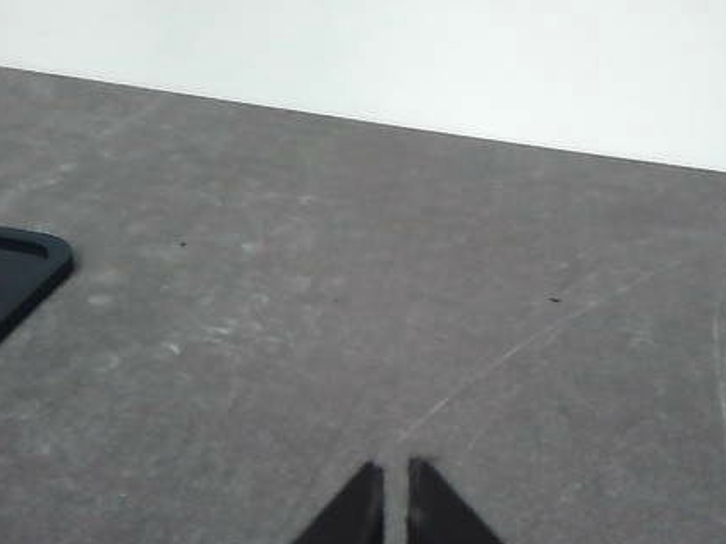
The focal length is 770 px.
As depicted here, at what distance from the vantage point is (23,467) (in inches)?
11.75

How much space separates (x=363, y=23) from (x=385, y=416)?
437mm

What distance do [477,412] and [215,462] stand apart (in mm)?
121

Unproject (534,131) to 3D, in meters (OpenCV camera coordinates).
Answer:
(0.156, -0.128, 0.703)

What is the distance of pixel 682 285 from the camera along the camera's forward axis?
492mm

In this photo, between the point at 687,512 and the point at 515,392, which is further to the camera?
the point at 515,392

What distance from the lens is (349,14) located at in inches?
26.75

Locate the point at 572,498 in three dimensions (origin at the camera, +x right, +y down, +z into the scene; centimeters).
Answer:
(8.6, 9.3, 31.1)

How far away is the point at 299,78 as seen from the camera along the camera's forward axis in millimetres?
711

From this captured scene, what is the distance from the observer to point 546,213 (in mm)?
575

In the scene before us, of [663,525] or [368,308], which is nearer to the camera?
[663,525]

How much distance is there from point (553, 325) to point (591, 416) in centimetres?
8.0

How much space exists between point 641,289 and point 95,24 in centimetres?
52.8

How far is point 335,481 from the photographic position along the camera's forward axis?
30.8cm

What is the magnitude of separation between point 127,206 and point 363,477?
42.8 centimetres

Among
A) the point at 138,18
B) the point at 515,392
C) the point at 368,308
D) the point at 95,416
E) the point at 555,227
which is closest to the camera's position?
the point at 95,416

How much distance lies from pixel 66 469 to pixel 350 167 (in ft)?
1.210

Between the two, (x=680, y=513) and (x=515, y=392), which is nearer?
(x=680, y=513)

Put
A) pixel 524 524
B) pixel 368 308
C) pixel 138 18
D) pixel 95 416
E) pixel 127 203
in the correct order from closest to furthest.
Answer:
1. pixel 524 524
2. pixel 95 416
3. pixel 368 308
4. pixel 127 203
5. pixel 138 18

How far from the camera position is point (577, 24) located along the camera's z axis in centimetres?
65.8

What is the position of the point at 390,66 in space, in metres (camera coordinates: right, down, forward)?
(0.025, -0.182, 0.695)

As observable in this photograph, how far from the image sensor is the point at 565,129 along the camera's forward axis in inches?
27.53

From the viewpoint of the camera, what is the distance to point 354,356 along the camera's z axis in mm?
385
